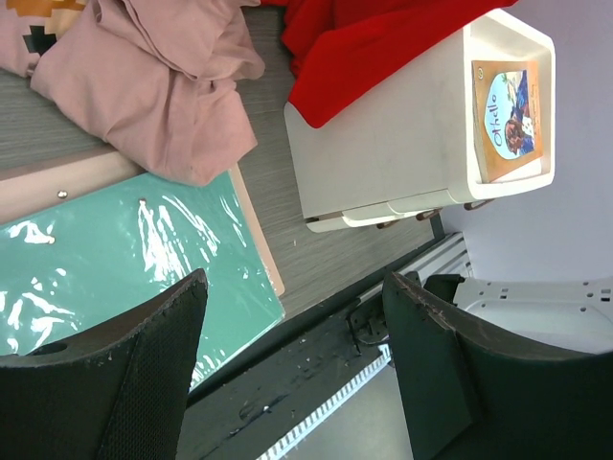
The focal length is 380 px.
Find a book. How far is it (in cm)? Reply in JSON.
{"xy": [505, 103], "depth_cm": 44.3}
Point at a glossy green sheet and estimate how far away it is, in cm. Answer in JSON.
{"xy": [97, 254], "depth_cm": 35.1}
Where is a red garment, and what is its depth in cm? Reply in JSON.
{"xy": [348, 45], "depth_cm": 42.1}
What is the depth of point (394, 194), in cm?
42.9
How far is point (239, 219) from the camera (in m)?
0.464
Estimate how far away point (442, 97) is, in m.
0.368
